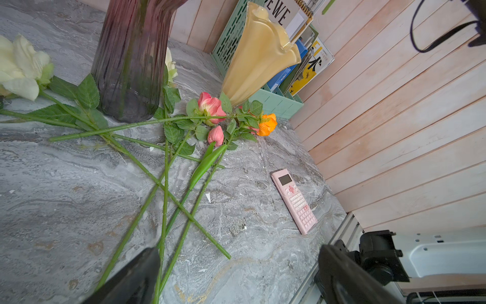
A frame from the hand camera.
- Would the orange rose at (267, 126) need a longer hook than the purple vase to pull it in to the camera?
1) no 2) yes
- 2)
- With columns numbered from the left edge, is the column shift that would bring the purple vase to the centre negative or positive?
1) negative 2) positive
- 2)
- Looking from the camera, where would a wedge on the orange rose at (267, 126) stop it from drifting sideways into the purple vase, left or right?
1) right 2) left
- 2)
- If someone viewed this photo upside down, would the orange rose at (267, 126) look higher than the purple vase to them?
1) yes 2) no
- 1)
